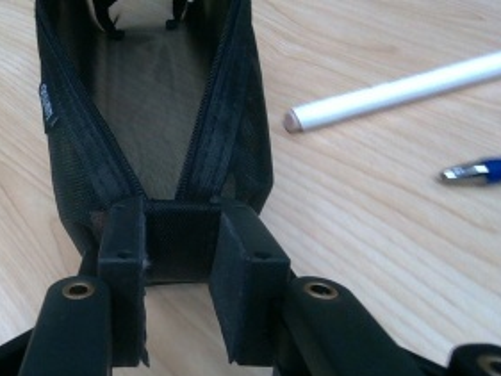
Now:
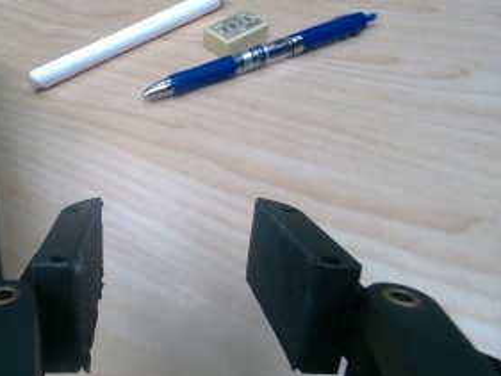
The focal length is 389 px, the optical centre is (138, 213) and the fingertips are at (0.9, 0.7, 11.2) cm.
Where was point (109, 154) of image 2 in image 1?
[398, 244]
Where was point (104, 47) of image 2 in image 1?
[379, 96]
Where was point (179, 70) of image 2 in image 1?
[490, 153]
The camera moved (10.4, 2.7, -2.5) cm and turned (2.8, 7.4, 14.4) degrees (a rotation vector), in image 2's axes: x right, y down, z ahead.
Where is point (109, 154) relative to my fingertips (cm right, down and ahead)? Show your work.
In image 1: (398, 244)
Lens distortion: small
Without the rotation = (398, 244) rotated by (-2.8, -7.4, -14.4) degrees = (333, 205)
Disparity in x = 333 − 109 = 224 px
Pixels from centre = 333 − 138 = 195 px
Depth = (focal length × move right − pixels from centre × move ahead) ÷ disparity = (389 × 10.4 − 195 × (-2.5)) ÷ 224 = (4045.6 − (-487.5)) ÷ 224 = 4533.1 ÷ 224 = 20.2 cm
Right of the camera = (x − centre x) × depth ÷ focal length = (109 − 138) × 20.2 ÷ 389 = -1.5 cm
Down from the camera = (y − centre y) × depth ÷ focal length = (154 − 213) × 20.2 ÷ 389 = -3.1 cm
From the fingertips = (right, down, depth) − fingertips = (-1.5, -3.1, 20.2) − (0.9, 0.7, 11.2) = (-2.4, -3.8, 9.0) cm
Is that point where the fingertips would close? no
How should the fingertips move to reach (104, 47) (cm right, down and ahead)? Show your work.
In image 1: (379, 96)
Lens distortion: small
Without the rotation = (379, 96) rotated by (-2.8, -7.4, -14.4) degrees = (281, 77)
Disparity in x = 281 − 104 = 177 px
Pixels from centre = 281 − 138 = 143 px
Depth = (focal length × move right − pixels from centre × move ahead) ÷ disparity = (389 × 10.4 − 143 × (-2.5)) ÷ 177 = (4045.6 − (-357.5)) ÷ 177 = 4403.1 ÷ 177 = 24.9 cm
Right of the camera = (x − centre x) × depth ÷ focal length = (104 − 138) × 24.9 ÷ 389 = -2.2 cm
Down from the camera = (y − centre y) × depth ÷ focal length = (47 − 213) × 24.9 ÷ 389 = -10.6 cm
From the fingertips = (right, down, depth) − fingertips = (-2.2, -10.6, 24.9) − (0.9, 0.7, 11.2) = (-3.1, -11.3, 13.7) cm
Is that point where the fingertips would close? no
